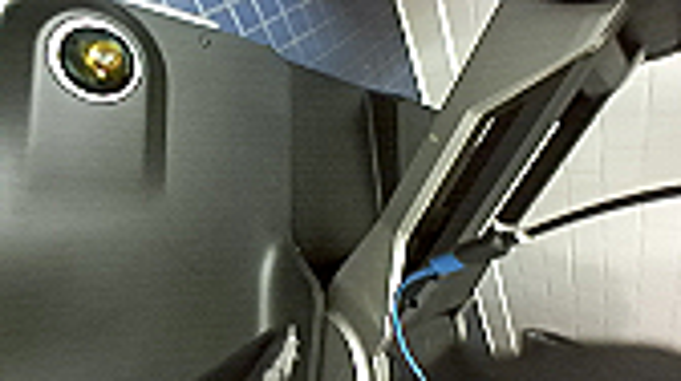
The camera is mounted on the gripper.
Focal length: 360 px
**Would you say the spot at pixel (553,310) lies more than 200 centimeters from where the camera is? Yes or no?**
No

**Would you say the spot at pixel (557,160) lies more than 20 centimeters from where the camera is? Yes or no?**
Yes

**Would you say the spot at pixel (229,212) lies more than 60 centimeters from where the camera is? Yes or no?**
No

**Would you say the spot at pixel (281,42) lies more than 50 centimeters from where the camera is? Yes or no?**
Yes

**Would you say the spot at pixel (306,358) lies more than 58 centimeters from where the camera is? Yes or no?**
No

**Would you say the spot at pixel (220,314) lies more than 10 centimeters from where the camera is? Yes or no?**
Yes

